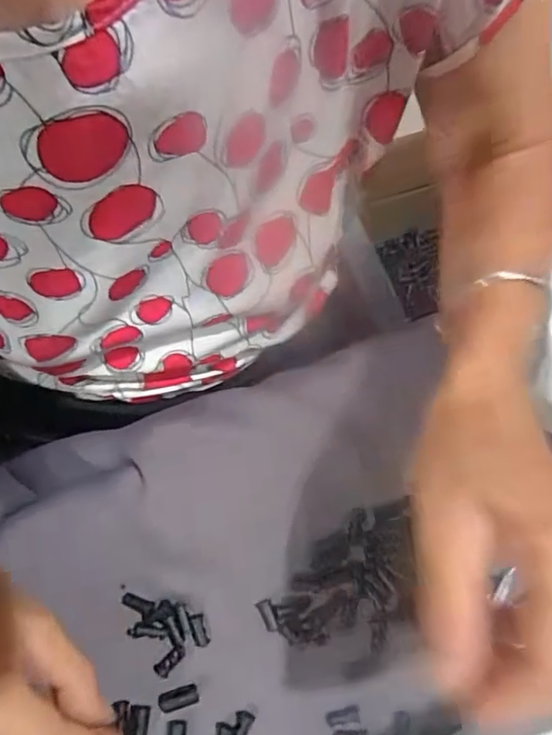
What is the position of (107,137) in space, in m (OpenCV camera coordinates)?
(-0.063, -0.085, 0.203)

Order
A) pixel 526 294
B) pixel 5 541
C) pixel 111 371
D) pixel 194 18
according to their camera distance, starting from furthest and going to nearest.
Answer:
pixel 111 371, pixel 5 541, pixel 526 294, pixel 194 18

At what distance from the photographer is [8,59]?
0.560 feet

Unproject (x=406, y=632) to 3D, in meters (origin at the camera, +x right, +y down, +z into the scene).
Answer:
(0.071, 0.144, 0.277)

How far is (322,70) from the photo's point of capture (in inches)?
9.30

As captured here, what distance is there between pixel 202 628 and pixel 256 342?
188mm

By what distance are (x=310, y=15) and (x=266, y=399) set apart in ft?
0.62

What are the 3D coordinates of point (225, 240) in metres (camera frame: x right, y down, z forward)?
(-0.027, -0.066, 0.280)

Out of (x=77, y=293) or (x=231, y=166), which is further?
(x=77, y=293)

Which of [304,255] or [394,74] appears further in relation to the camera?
[304,255]

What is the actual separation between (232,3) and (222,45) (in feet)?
0.04

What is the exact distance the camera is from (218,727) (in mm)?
261

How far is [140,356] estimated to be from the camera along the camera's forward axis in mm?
344

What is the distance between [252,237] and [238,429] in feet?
0.37

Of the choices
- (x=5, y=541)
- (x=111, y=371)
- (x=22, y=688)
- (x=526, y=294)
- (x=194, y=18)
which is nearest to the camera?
(x=194, y=18)

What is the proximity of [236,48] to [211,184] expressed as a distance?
58mm

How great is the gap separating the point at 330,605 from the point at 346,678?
0.04m

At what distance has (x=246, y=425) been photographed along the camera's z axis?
0.32 meters

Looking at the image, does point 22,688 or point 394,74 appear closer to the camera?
point 22,688

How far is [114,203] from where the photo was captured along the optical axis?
234 mm

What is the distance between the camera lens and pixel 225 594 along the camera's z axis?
289mm

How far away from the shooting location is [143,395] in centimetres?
37.7

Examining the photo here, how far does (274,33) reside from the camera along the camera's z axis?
209 mm
